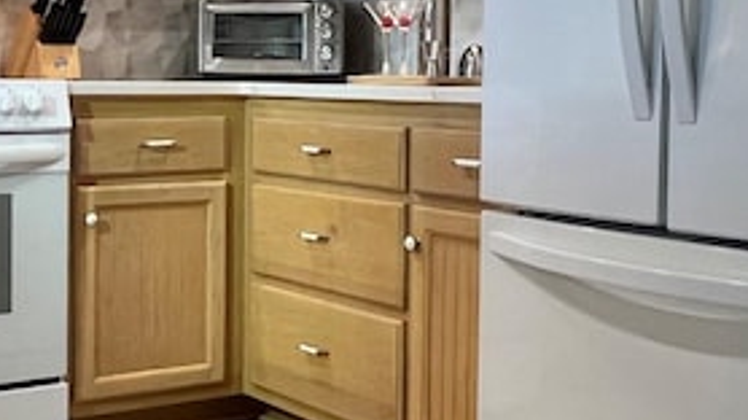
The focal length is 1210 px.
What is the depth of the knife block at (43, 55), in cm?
345.1
